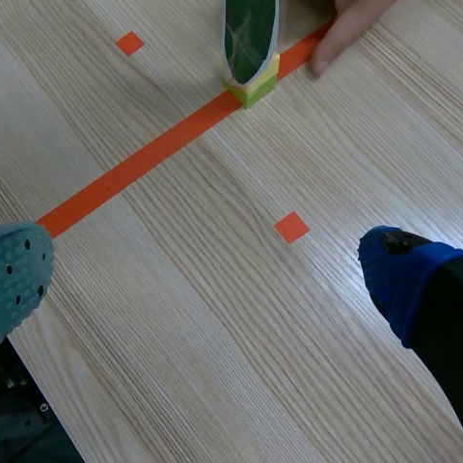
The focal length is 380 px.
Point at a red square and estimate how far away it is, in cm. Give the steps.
Location: (291, 227)
Edges: (280, 236), (301, 220)
Apparent size = sqrt((301 - 280)^2 + (236 - 220)^2) = 26 px
Physical size: about 2.0 cm
Distance = focal length * physical size / apparent size = 380 * 2.0 / 26 = 29.2 cm
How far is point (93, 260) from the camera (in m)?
0.278
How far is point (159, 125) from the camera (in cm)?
31.0
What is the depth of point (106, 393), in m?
0.254
